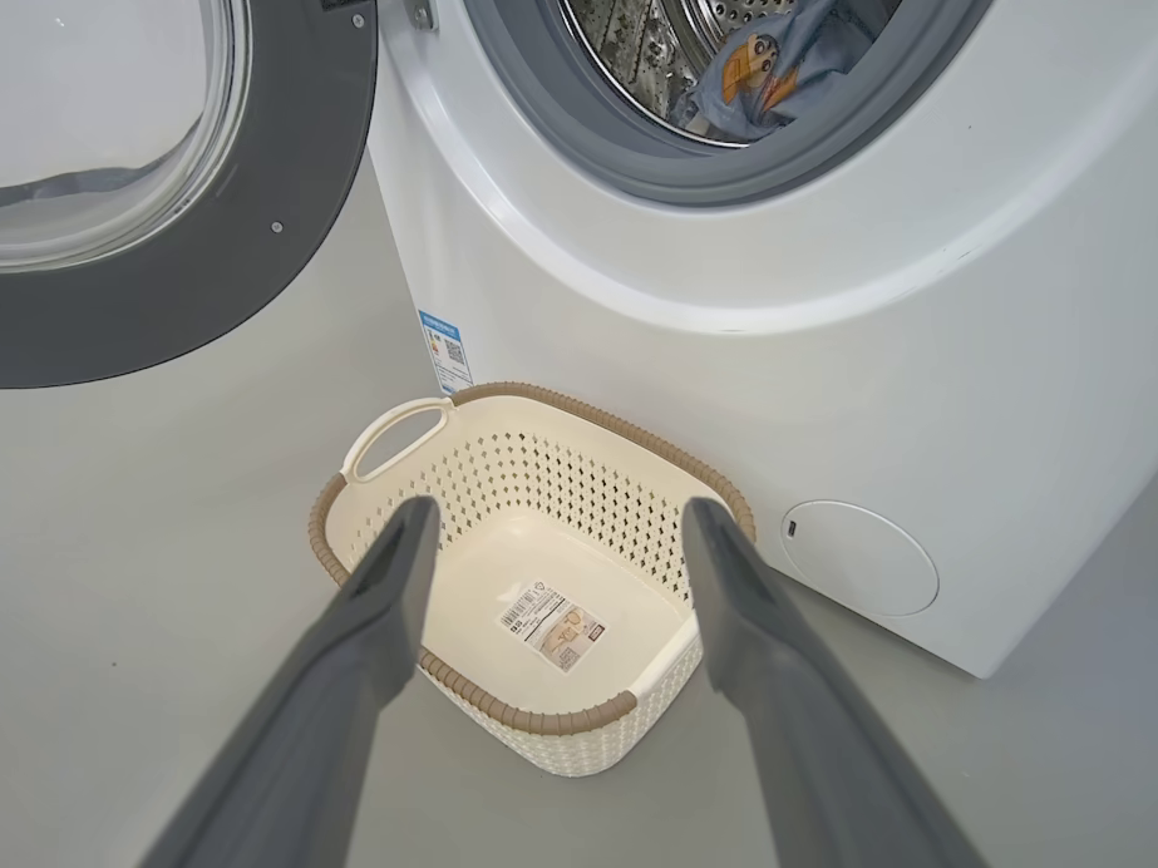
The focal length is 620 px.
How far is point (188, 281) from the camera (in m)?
0.413
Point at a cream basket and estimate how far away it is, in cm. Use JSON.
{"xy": [560, 487], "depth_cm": 54.5}
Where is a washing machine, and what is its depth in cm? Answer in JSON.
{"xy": [922, 299], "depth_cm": 28.7}
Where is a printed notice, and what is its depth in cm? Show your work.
Location: (548, 621)
Edges: (517, 600), (588, 650)
Apparent span = sqrt((588 - 517)**2 + (650 - 600)**2) = 87 px
True span ~ 7.0 cm
Distance = focal length * true span / apparent span = 620 * 7.0 / 87 = 49.9 cm
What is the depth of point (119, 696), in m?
0.487
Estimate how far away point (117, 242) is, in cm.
37.8
